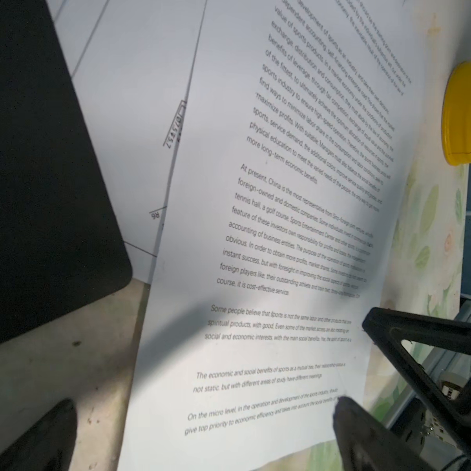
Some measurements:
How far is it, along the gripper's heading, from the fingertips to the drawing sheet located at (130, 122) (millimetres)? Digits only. 42
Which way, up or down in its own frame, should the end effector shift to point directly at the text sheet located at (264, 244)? up
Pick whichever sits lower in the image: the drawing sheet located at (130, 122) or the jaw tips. the jaw tips
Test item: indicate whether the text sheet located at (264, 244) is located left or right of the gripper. right
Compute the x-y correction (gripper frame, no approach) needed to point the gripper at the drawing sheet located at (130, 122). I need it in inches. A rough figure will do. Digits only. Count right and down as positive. -1, -3
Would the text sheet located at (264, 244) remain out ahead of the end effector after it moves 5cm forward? yes
